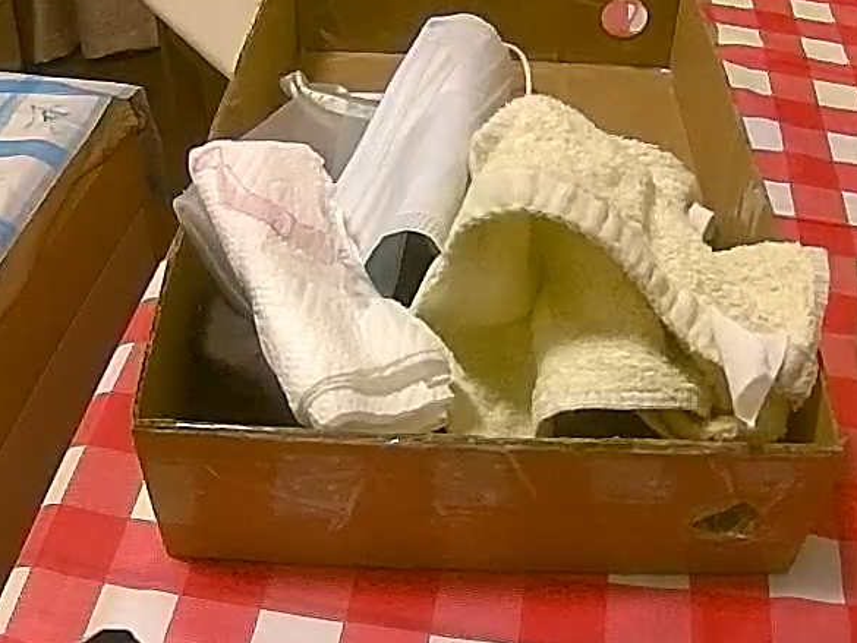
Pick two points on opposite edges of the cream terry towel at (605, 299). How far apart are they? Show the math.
True span ≈ 12.0 cm
Opposite edges: (445, 244), (816, 373)
Span in pixels = √((816 - 445)² + (373 - 244)²) = 393 px
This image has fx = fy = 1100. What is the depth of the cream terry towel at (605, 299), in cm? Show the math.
Depth = focal length · true span / span in pixels = 1100 · 12.0 / 393 = 33.6 cm
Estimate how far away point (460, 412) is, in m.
0.360
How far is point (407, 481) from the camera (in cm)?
32.2
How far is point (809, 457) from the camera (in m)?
0.317
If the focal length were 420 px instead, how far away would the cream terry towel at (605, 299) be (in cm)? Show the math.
Depth = focal length · true span / span in pixels = 420 · 12.0 / 393 = 12.8 cm
